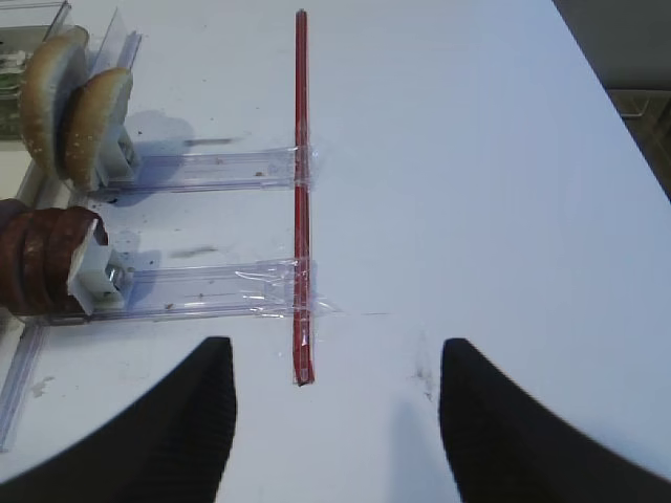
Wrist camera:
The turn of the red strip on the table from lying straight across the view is 88°.
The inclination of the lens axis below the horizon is 55°.
